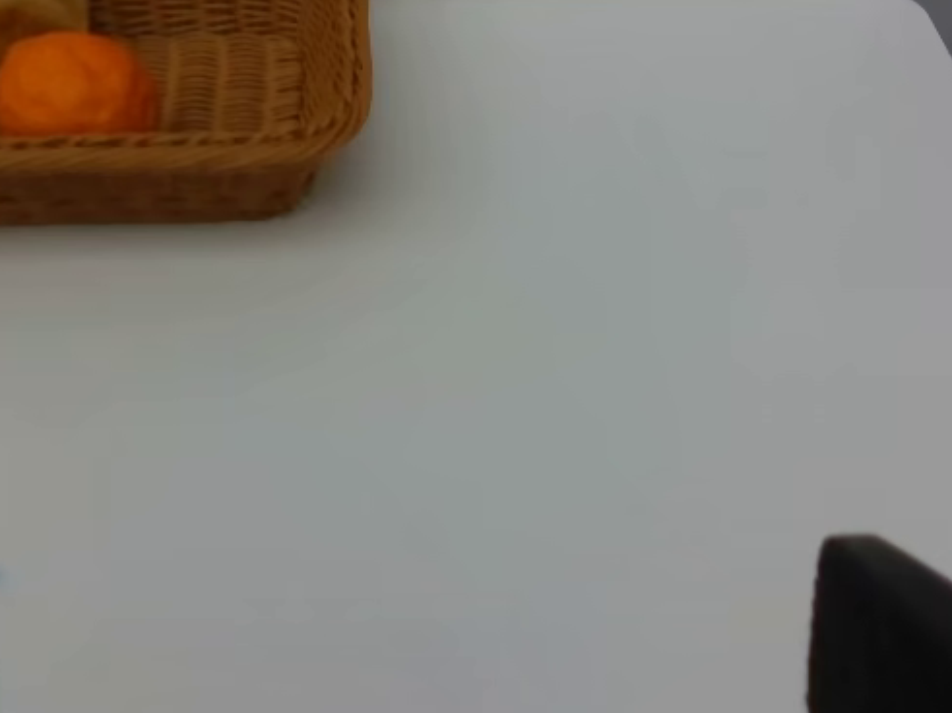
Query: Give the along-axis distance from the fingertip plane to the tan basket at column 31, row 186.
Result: ~0.392 m
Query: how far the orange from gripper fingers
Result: ~0.409 m
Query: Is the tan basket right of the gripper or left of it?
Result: Left
